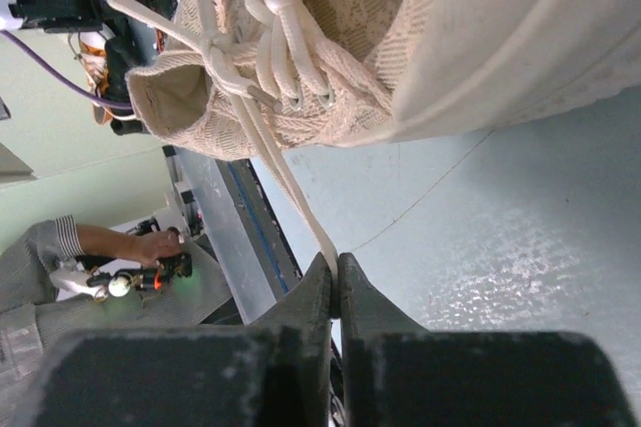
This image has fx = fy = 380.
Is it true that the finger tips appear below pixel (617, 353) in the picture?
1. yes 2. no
2. no
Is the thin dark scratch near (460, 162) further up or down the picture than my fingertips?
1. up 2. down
1. up
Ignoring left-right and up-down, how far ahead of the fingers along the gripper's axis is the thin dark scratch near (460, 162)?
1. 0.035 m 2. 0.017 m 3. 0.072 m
2. 0.017 m
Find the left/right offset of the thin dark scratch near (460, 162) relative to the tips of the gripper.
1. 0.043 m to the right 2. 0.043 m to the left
1. 0.043 m to the right
